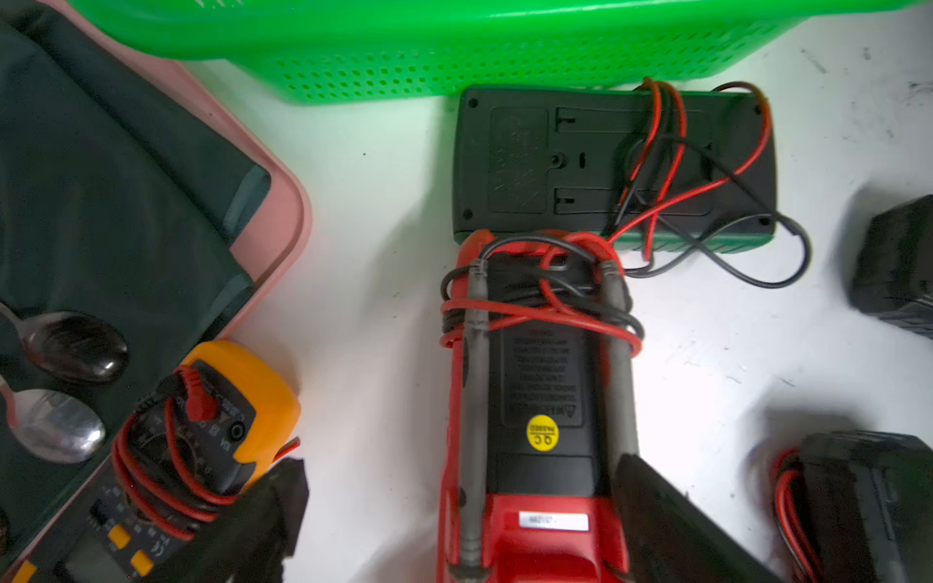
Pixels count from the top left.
To get the tool pointing straight at the bright green basket at (504, 66), which way do I go and by how much, in meters?
0.023 m to the right / 0.106 m up.
does the pink tray at (291, 212) fall within 0.22 m of gripper tips
Answer yes or no.
Yes.
In the wrist-mounted camera's picture, how far above or below the tool's aim does the red multimeter at (541, 384) appear, in meters?
0.001 m up.
Give me the side offset to the red multimeter at (541, 384), measured from the fingertips. Measure in meters.
0.030 m to the right.
